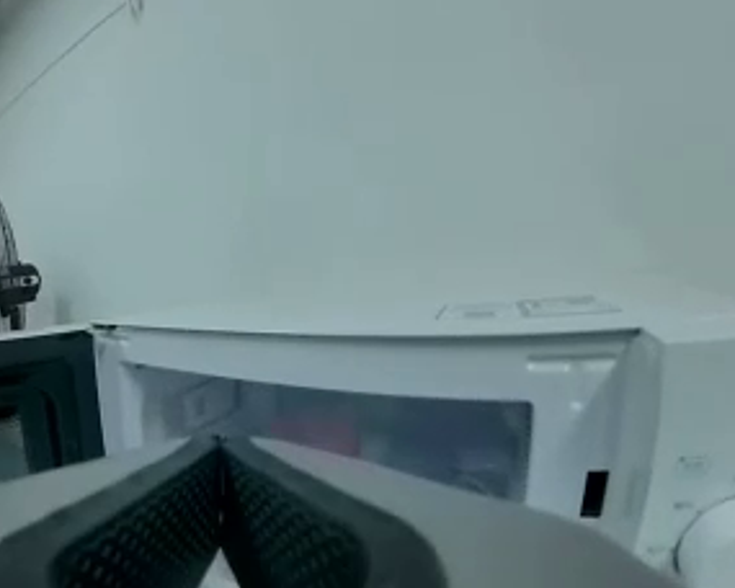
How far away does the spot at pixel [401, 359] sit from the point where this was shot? approximately 0.190 m
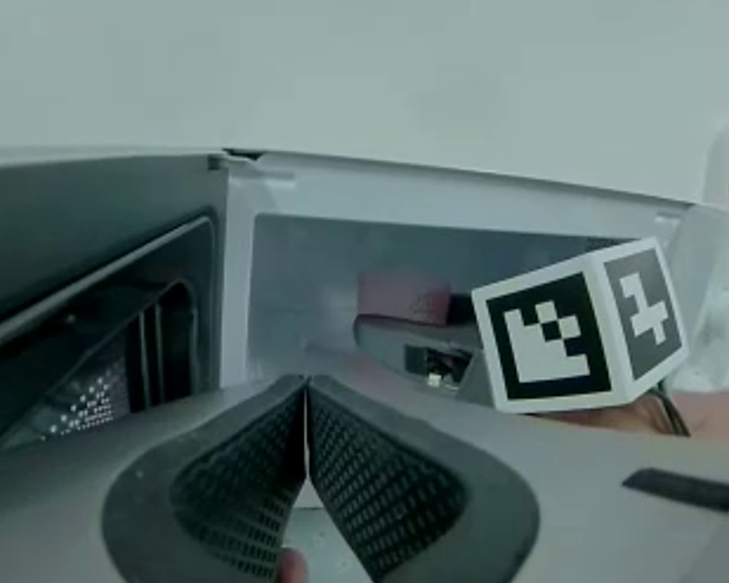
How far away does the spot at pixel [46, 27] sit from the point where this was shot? approximately 0.214 m
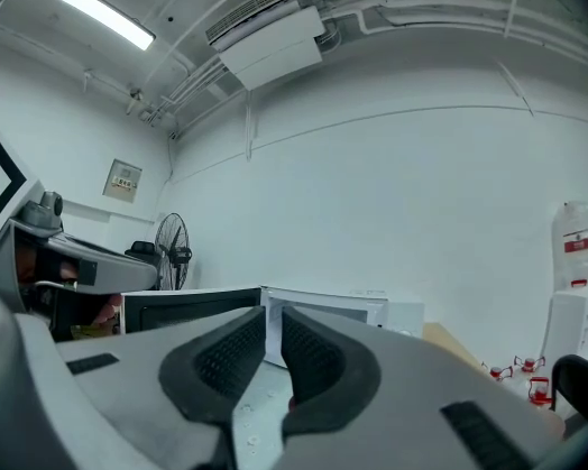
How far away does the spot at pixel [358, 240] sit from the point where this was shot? approximately 0.990 m
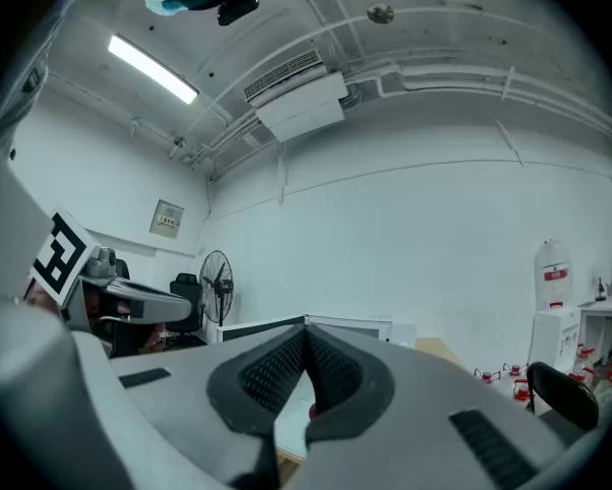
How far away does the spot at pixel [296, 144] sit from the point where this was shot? approximately 1.898 m
